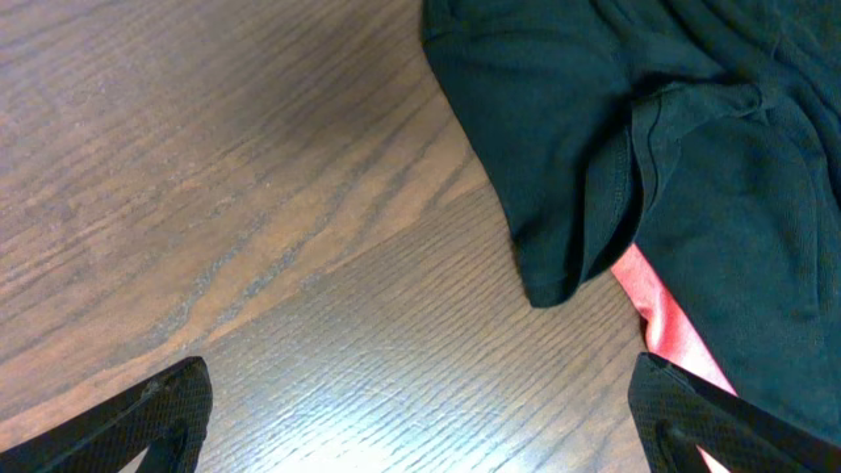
### fingertips to the black garment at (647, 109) under 46 cm? (Y/N)
Y

